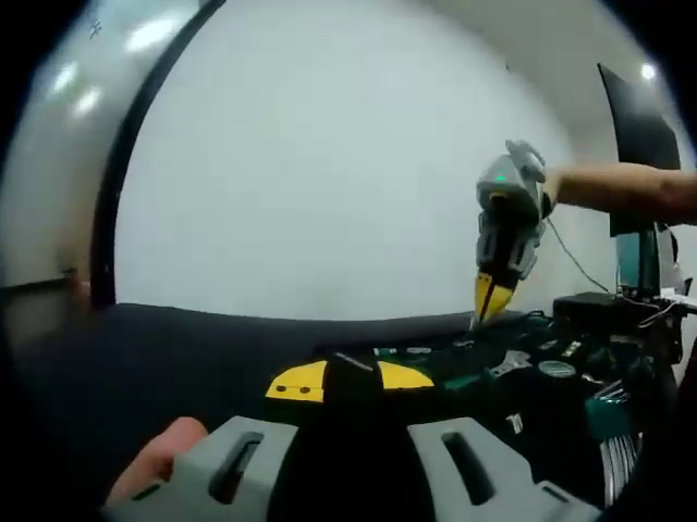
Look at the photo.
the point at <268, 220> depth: 47.6 centimeters
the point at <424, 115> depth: 59.4 centimeters
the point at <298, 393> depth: 7.4 centimeters
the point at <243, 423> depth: 5.3 centimeters
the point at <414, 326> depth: 46.0 centimeters
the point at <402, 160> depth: 57.7 centimeters
